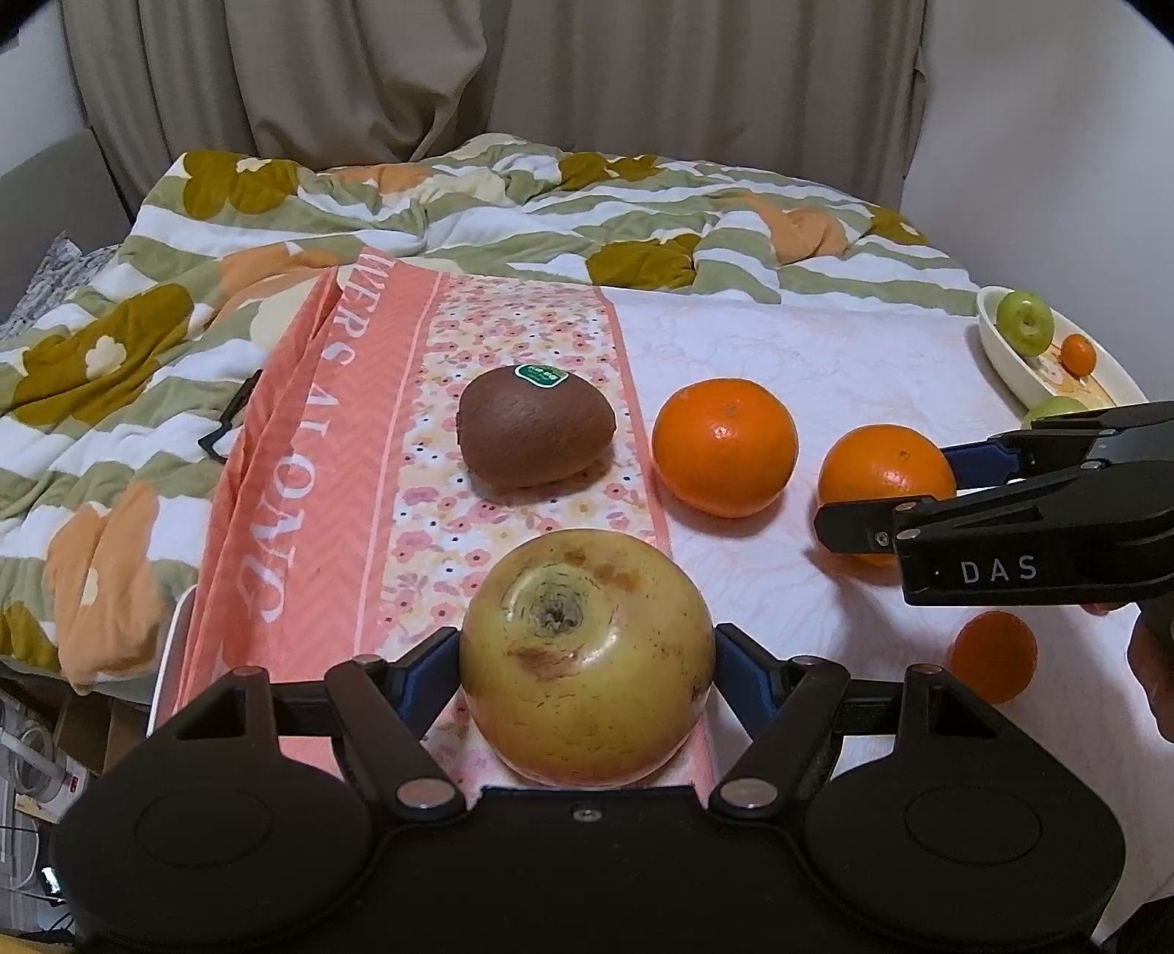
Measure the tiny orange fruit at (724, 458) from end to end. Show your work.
True span ~ 5.4 cm
Edges: (724, 379), (724, 517)
Span in pixels = 517 - 379 = 138 px
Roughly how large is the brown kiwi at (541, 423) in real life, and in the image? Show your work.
True span ~ 6.3 cm
Edges: (457, 433), (614, 416)
Span in pixels = sqrt((614 - 457)**2 + (433 - 416)**2) = 158 px
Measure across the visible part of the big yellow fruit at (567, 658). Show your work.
True span ~ 6.2 cm
Edges: (460, 658), (714, 658)
Span in pixels = 714 - 460 = 254 px
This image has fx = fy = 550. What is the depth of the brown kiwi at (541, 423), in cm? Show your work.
Distance from the camera = focal length * true span / span in pixels = 550 * 6.3 / 158 = 21.9 cm
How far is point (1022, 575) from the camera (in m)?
0.099
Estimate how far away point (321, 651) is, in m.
0.177
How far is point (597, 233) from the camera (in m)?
0.780
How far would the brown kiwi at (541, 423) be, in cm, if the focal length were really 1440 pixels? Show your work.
Distance from the camera = focal length * true span / span in pixels = 1440 * 6.3 / 158 = 57.4 cm
